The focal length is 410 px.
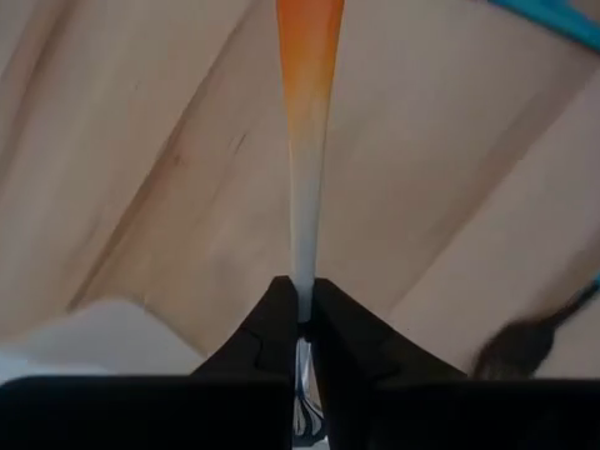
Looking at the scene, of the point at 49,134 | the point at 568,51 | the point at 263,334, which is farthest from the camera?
the point at 49,134

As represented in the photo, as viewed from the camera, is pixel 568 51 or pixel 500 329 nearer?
pixel 568 51

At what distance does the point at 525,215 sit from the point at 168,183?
0.171 meters

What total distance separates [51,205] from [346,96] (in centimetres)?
16.2

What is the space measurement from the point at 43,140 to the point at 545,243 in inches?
9.92

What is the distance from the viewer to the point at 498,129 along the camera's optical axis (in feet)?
0.610

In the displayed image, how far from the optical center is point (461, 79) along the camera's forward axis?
183 mm

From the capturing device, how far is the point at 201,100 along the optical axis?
19.2 centimetres

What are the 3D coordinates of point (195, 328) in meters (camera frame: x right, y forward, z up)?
(-0.056, 0.213, -0.055)

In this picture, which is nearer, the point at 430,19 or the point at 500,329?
the point at 430,19

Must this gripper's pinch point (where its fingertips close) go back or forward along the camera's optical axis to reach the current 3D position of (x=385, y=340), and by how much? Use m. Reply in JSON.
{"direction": "back", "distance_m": 0.039}

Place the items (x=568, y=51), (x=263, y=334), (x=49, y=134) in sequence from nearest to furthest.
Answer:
(x=263, y=334)
(x=568, y=51)
(x=49, y=134)

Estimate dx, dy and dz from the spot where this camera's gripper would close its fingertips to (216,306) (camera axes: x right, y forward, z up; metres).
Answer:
(-0.046, 0.101, -0.023)

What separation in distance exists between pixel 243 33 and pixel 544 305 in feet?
0.625

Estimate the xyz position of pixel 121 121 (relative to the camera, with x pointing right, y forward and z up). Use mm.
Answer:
(-89, 196, 52)

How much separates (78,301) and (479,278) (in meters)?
0.210

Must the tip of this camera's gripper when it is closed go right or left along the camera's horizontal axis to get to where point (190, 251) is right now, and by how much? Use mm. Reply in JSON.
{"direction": "left", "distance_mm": 59}

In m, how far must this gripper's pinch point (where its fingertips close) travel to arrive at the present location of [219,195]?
0.105

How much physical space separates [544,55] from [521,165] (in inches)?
1.83

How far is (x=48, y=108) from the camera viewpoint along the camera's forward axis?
0.197m

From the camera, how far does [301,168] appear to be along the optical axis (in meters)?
0.104

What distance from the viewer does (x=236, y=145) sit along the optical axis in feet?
0.640

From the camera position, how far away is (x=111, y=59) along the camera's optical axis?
0.628ft

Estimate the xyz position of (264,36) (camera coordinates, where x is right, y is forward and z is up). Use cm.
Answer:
(-1.7, 18.5, 8.6)

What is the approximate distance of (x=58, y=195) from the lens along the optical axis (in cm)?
20.5

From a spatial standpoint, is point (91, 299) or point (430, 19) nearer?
point (430, 19)

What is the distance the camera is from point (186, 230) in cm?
20.4
